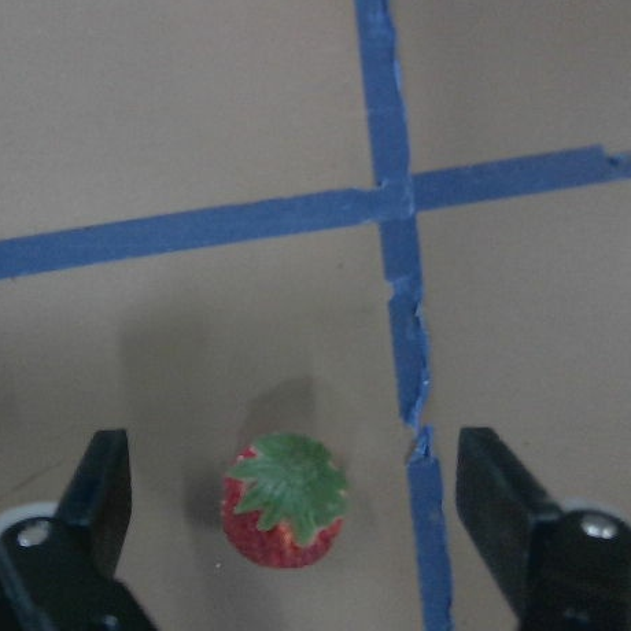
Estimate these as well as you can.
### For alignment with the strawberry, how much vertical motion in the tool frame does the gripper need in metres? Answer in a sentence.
It's 0.009 m down.

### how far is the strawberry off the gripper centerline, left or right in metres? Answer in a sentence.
My estimate is 0.003 m to the left.

